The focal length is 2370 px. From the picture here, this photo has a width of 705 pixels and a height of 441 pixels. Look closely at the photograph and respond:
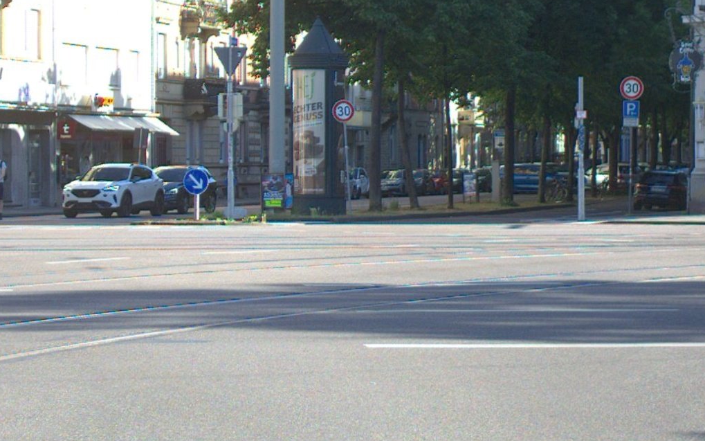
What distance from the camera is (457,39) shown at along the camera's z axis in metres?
74.2

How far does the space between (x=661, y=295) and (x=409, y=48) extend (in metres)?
51.2

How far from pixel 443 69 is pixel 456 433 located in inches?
2543

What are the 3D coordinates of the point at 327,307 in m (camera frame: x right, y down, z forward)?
(-0.22, 0.74, 20.61)

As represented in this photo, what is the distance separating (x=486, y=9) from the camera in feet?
224

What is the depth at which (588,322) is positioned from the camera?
19438mm

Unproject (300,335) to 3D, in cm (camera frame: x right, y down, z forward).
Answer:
(-39, 85, 1773)

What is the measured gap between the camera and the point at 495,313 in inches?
788

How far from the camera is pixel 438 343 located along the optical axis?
17342 millimetres

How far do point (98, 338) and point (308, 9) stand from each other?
174 ft

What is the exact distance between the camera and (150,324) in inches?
741

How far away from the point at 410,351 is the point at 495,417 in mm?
3876

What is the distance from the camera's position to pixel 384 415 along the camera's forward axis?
42.1 ft

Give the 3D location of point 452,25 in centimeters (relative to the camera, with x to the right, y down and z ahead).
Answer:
(290, -558, 6847)

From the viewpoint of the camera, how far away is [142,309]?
20.3m

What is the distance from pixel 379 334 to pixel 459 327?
3.58ft

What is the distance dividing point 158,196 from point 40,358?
5126 centimetres

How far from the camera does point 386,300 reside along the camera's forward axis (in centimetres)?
2157
